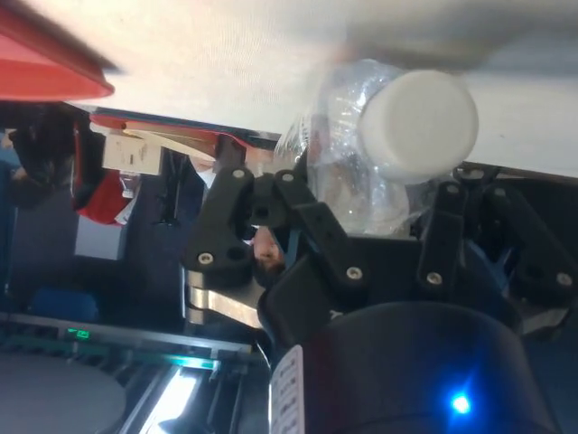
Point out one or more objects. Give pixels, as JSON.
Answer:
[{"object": "tray", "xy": [50, 68]}]

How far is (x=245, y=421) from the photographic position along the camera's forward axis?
152.95 inches

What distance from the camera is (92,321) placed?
4310 mm

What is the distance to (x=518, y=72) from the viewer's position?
244 mm

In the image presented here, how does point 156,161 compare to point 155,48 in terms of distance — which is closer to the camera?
point 155,48

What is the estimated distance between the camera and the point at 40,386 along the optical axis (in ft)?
11.739

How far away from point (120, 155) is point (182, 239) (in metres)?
3.013

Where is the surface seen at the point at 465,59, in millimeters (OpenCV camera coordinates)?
(74, -71, 234)

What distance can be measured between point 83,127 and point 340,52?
101.31 inches

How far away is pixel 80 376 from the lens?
379.3 cm

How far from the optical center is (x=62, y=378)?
12.181ft

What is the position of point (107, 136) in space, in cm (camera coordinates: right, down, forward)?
(-47.7, -23.4, 144.0)

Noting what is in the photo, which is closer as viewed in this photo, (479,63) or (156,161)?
(479,63)

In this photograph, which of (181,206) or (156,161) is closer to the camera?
(156,161)

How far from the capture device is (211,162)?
1773 millimetres

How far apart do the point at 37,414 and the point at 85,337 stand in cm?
104.6

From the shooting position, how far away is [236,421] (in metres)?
3.867

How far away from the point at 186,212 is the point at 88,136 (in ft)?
5.803
